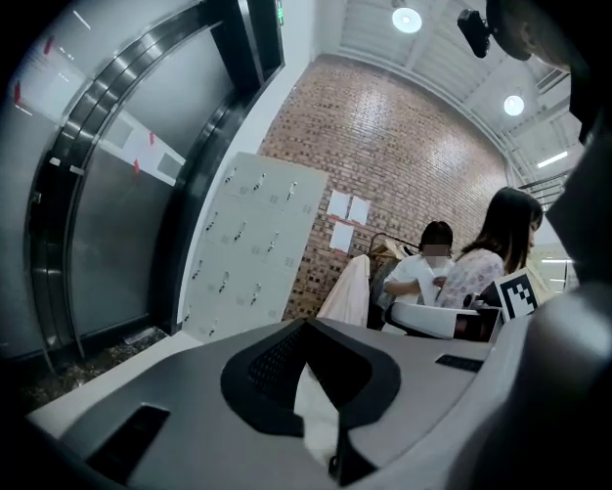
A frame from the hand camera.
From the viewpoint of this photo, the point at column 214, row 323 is 112.3 centimeters away.
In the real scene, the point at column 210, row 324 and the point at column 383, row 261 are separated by 193.2 centimeters, point to point.
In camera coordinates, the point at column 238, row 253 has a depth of 115.8 centimeters.
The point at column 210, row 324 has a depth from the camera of 112.1 centimeters.
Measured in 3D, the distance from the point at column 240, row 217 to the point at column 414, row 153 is 253.8 centimeters.
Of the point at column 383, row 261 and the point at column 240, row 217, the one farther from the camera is the point at column 383, row 261.
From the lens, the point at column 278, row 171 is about 120.6 centimeters away.
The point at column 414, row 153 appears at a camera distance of 171.6 centimeters.
